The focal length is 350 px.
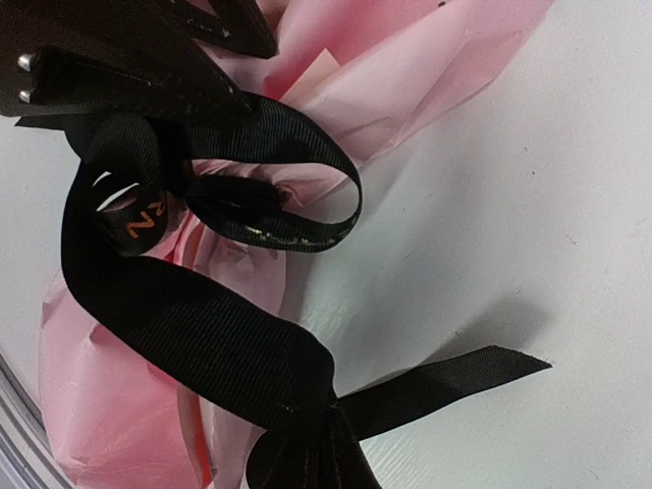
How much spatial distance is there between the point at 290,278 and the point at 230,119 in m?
0.095

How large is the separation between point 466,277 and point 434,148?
0.214 ft

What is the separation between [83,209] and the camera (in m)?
0.090

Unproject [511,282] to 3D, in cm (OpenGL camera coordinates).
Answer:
(9.3, -1.8, -15.1)

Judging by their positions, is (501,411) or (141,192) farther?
(501,411)

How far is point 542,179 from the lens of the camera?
0.153m

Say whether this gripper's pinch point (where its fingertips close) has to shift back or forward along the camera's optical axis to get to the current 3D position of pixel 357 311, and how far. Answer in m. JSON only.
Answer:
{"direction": "forward", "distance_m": 0.068}

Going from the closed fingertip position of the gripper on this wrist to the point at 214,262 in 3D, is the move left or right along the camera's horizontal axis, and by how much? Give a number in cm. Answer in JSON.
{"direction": "left", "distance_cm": 3.8}

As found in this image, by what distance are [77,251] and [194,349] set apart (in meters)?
0.047

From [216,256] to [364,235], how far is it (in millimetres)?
75

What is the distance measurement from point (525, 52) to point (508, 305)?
146 mm

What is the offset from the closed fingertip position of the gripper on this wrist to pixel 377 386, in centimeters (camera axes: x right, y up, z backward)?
(2.5, -1.5, -6.1)

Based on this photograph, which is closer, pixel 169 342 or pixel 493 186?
pixel 169 342

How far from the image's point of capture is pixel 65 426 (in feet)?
0.370

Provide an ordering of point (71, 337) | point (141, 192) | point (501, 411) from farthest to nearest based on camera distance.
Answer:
point (501, 411) > point (71, 337) > point (141, 192)

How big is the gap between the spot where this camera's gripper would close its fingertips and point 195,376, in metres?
0.045

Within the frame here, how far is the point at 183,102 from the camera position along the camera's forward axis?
7.5cm

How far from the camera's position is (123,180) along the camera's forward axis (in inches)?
3.81

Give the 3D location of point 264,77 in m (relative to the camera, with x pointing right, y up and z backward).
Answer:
(-0.017, 0.053, -0.103)

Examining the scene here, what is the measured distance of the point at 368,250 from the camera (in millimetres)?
164

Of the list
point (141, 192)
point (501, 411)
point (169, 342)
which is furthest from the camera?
point (501, 411)

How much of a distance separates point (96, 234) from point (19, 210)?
0.705 ft

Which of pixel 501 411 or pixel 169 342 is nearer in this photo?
pixel 169 342

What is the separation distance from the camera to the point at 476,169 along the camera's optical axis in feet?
0.524

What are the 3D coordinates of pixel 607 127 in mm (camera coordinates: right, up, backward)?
(168, 68, -148)

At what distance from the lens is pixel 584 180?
149 mm

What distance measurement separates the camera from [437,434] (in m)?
0.149
